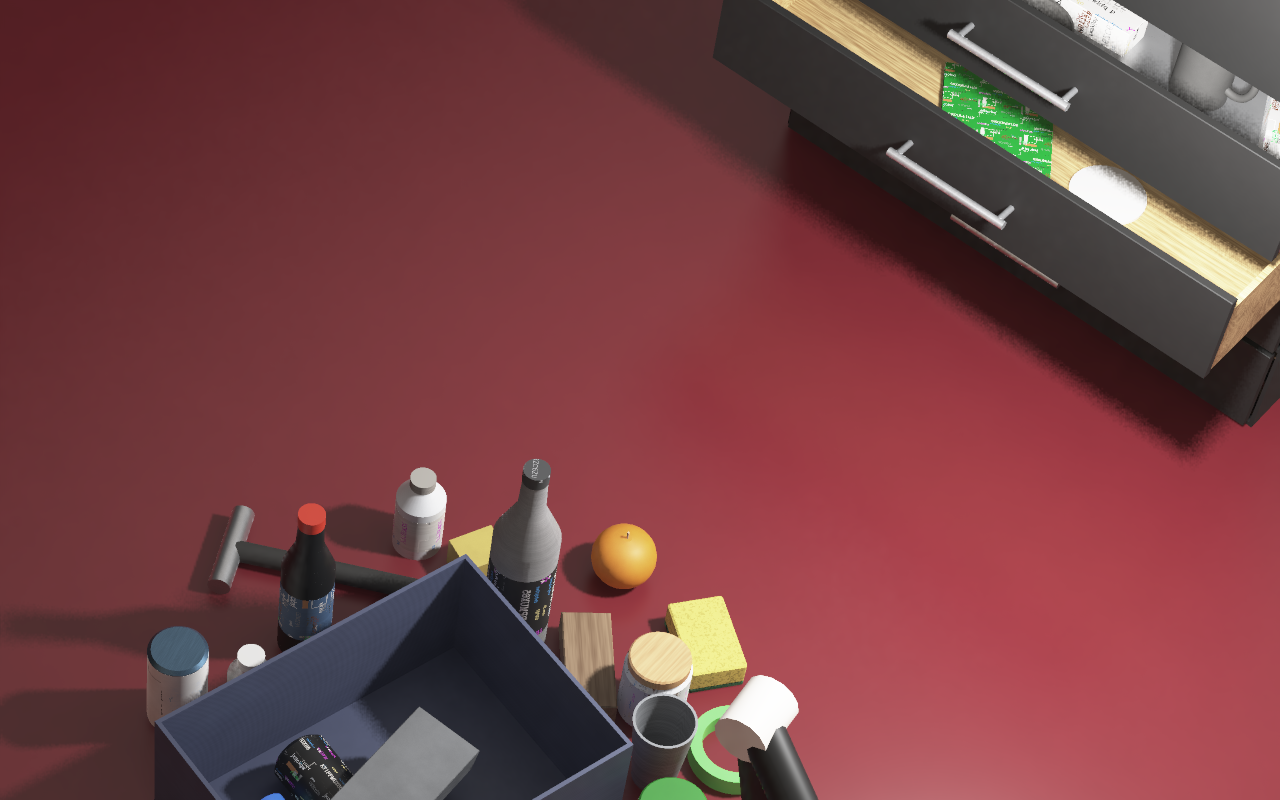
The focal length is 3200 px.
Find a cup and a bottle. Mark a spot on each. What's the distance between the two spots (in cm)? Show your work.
Cup: pixel (661, 737), depth ~ 354.3 cm
Bottle: pixel (527, 549), depth ~ 348.1 cm
Gap in the image plane ~ 25.7 cm
Depth gap = 354.3 - 348.1 = 6.2 cm
Straight-line distance = sqrt(gap in the image plane**2 + depth gap**2) = sqrt(25.7**2 + 6.2**2) = 26.4 cm
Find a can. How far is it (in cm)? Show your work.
Location: (175, 670)
Opposite edges: (178, 626), (178, 707)
Size in pixels = 707 - 626 = 81 px
True size ~ 8.8 cm
Distance from the camera = focal length * true size / size in pixels = 3200 * 8.8 / 81 = 347.7 cm
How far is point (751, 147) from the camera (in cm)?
420.3
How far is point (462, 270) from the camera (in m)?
4.004
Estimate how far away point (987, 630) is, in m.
3.738
